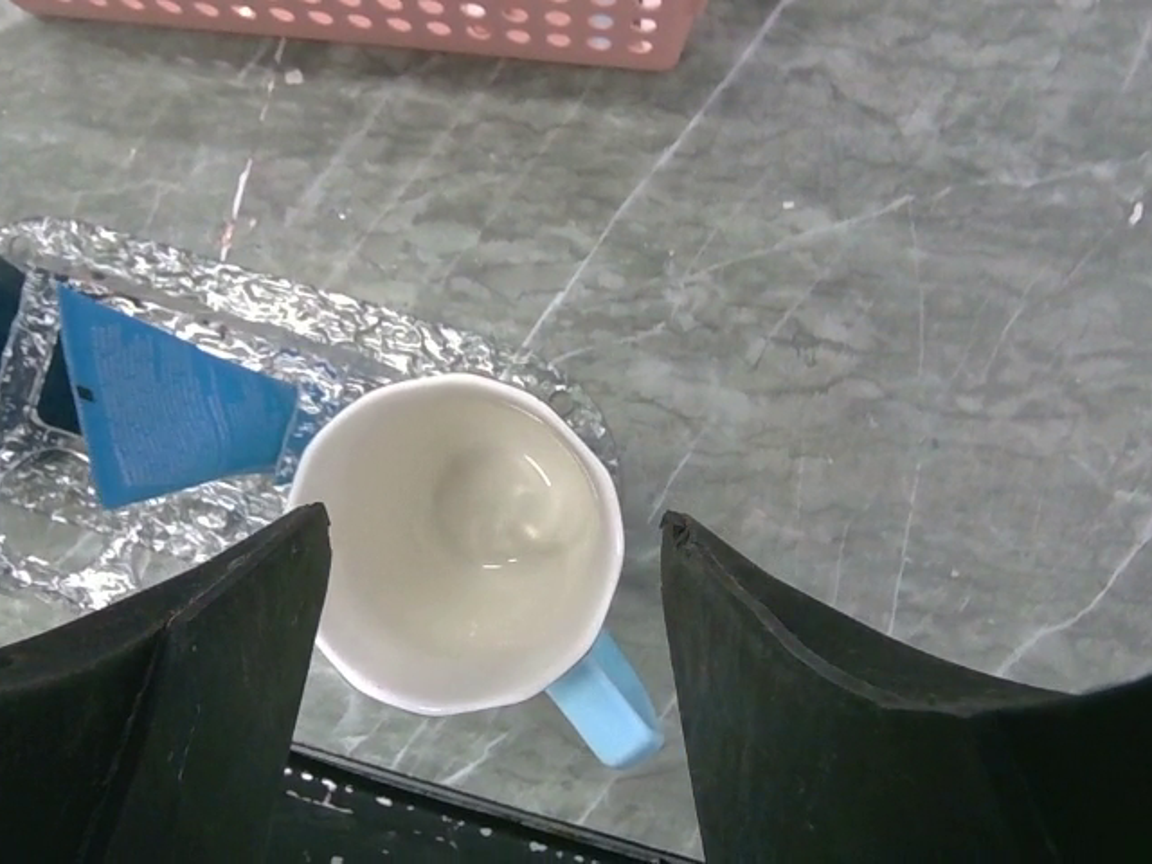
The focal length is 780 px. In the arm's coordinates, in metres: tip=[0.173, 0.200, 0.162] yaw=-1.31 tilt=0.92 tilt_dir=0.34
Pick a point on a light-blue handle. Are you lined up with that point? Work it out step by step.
Light-blue handle: pixel (609, 704)
Spot straight below the gripper: (546, 497)
Offset right in the picture ≈ 0.024 m
Offset up in the picture ≈ -0.048 m
Picture right, in the arm's axes = (cos(yaw), sin(yaw)) = (cos(-1.31), sin(-1.31)) = (0.258, -0.966)
Picture up, in the arm's axes = (-sin(yaw), cos(yaw)) = (0.966, 0.258)
Move = offset right · picture right + offset up · picture up = 0.024 · (0.258, -0.966) + (-0.048) · (0.966, 0.258) = (-0.040, -0.036) m
Goal = tip + move = (0.173, 0.200) + (-0.040, -0.036) = (0.133, 0.164) m
Distance to move = √((-0.040)² + (-0.036)²) = 0.054 m
Lined up (within 0.02 m)? 0.054 ≥ 0.02, so no
